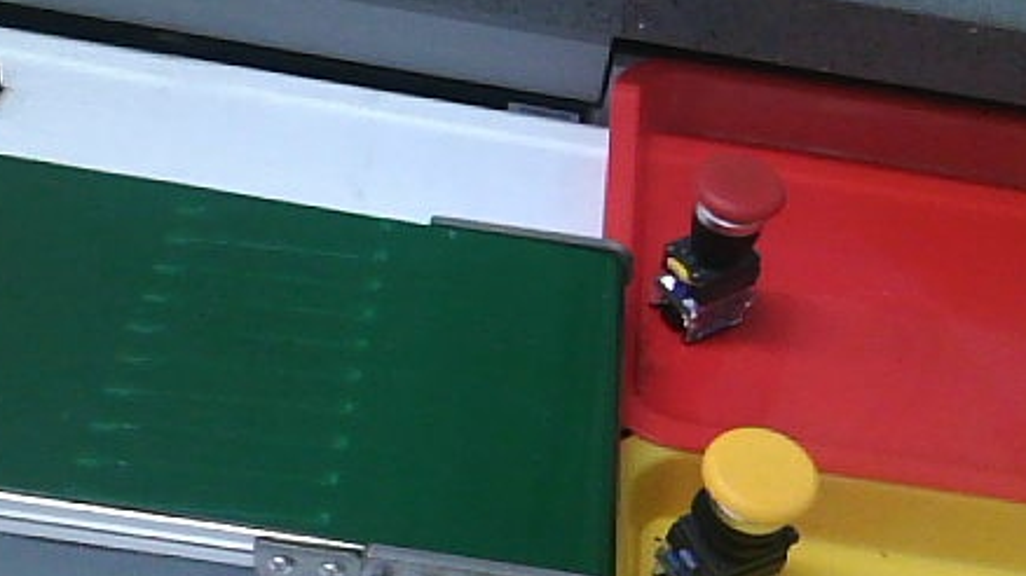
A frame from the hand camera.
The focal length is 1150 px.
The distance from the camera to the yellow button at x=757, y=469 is 37.4 centimeters.
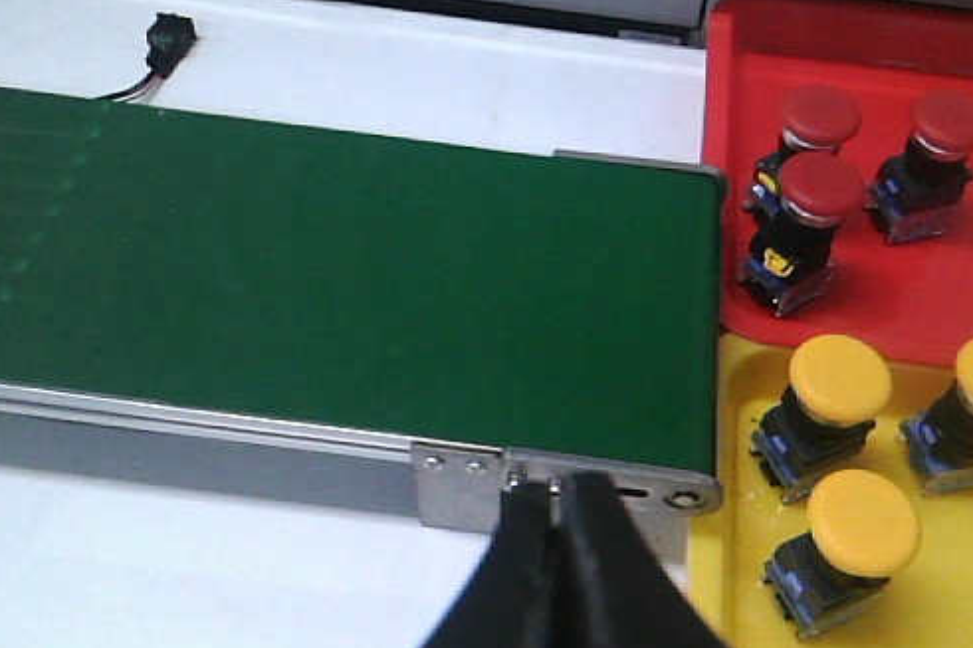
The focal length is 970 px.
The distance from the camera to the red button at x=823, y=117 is 45.2 centimeters.
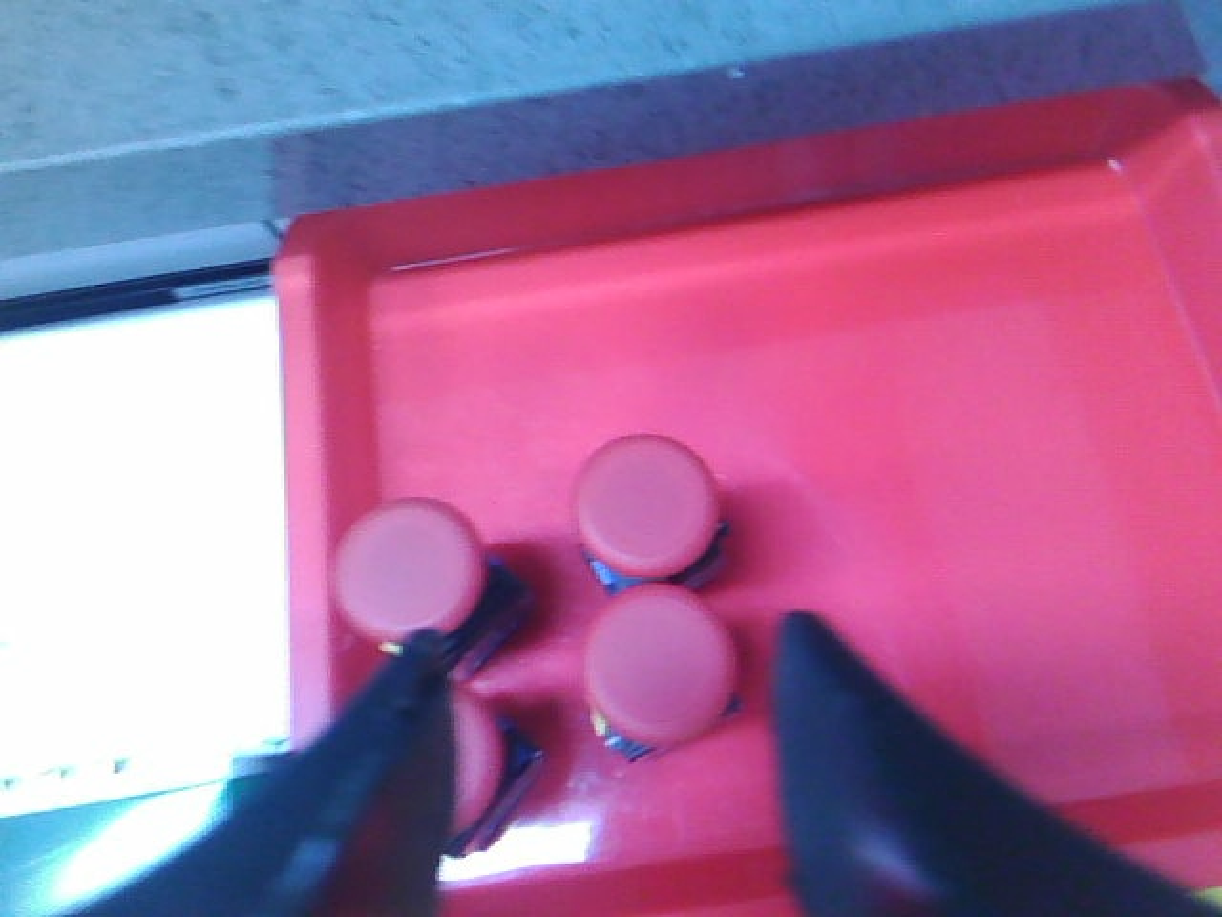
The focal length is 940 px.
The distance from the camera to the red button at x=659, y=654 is 22.4 centimeters.
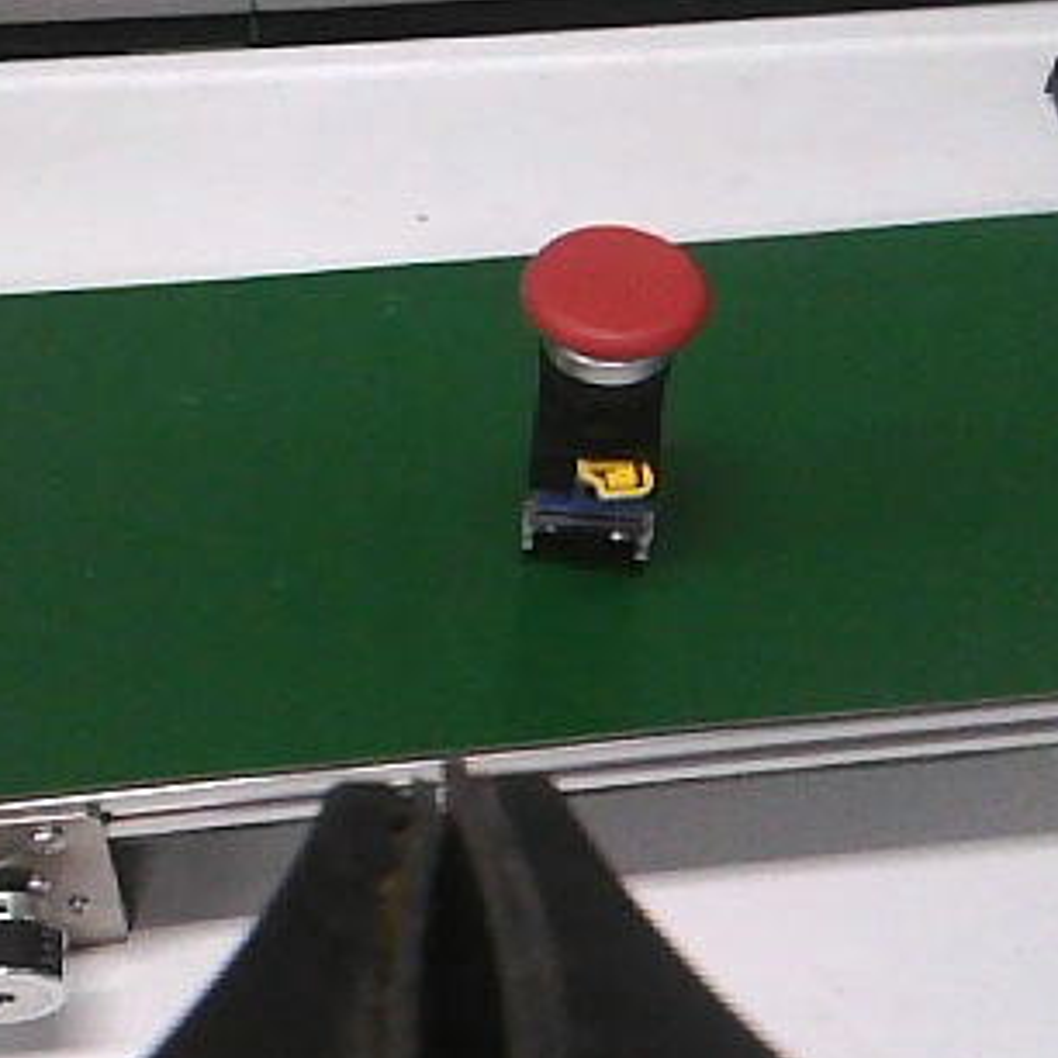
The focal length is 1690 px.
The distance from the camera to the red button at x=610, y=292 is 34.8 centimeters.
